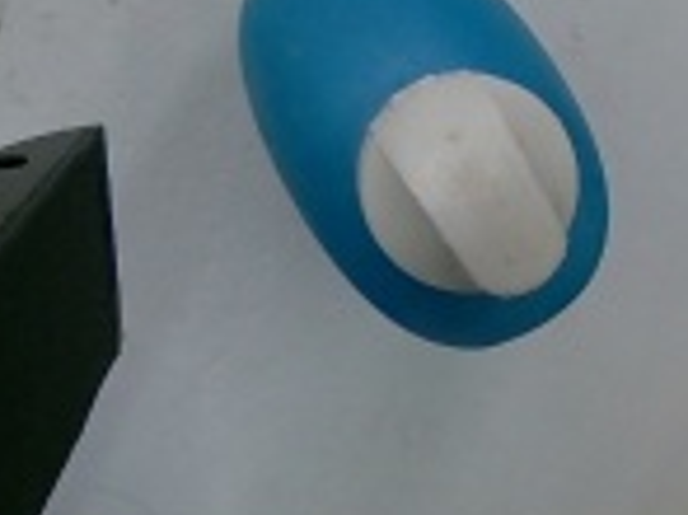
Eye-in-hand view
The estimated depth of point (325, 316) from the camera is 34.7 centimeters.
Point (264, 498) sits 35.7 centimeters from the camera.
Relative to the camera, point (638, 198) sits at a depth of 34.3 centimeters.
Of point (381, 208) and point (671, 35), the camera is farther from point (671, 35).
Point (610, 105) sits 33.8 centimeters from the camera.
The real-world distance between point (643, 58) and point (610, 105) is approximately 1.9 centimeters.
